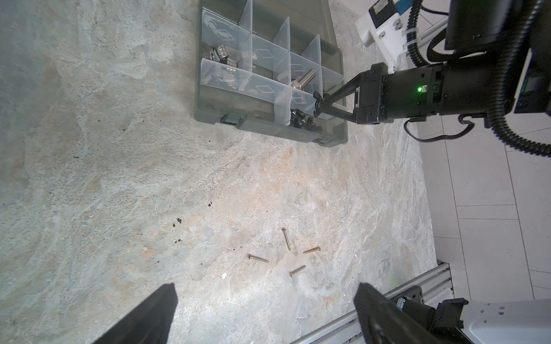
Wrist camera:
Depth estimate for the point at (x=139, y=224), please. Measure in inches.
9.8
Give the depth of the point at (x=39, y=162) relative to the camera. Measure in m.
0.211
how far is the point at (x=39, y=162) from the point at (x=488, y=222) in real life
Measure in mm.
993
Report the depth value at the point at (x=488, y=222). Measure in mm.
573
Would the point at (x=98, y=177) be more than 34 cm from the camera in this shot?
No
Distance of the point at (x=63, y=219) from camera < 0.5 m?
Yes
